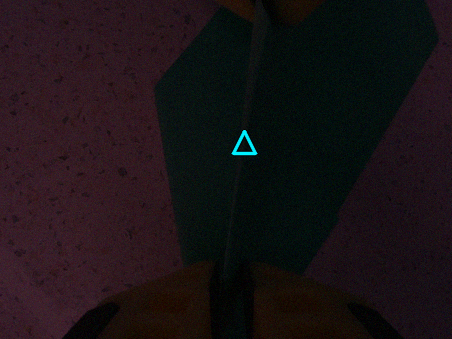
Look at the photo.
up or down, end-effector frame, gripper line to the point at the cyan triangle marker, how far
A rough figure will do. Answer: 3 cm up
